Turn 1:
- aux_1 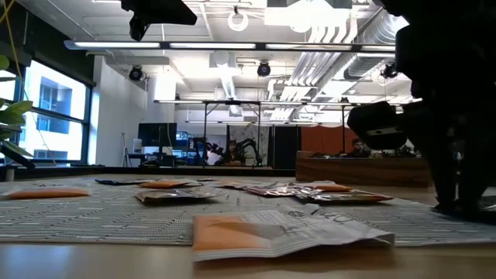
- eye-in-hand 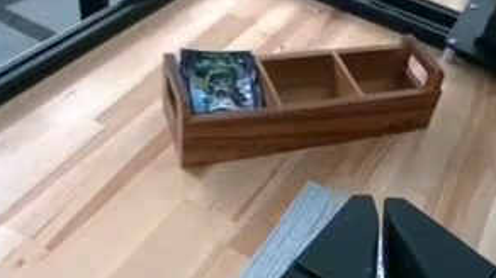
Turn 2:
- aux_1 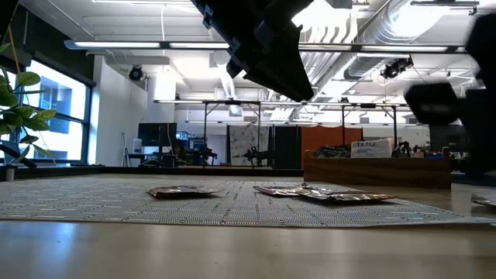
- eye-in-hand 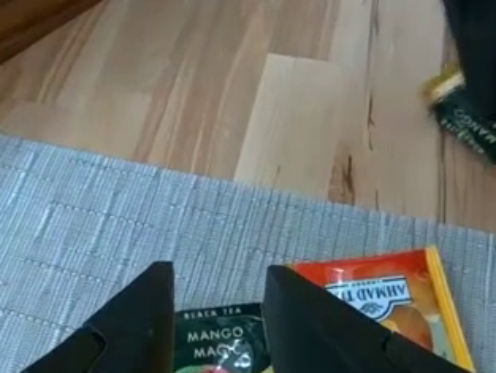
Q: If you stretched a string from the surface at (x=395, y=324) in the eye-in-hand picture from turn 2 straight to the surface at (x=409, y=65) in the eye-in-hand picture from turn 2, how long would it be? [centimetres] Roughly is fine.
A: 14
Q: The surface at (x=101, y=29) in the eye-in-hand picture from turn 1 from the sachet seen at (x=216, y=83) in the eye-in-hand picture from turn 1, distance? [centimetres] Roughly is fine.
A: 18
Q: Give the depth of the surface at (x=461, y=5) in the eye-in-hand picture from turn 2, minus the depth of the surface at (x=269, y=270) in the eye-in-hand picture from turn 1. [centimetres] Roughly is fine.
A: -18
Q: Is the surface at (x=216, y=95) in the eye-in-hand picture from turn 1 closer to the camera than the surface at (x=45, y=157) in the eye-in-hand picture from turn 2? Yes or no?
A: no
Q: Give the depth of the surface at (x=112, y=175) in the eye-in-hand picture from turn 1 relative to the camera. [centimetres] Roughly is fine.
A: 46
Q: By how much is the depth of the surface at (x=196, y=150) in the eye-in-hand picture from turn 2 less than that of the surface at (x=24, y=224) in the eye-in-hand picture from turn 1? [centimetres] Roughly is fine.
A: 16
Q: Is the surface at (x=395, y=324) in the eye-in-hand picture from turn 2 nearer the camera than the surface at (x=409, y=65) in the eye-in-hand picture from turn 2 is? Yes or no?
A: yes
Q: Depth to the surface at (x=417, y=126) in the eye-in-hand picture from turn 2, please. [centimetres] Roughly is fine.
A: 26
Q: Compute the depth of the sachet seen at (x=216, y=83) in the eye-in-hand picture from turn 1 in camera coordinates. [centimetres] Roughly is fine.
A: 47
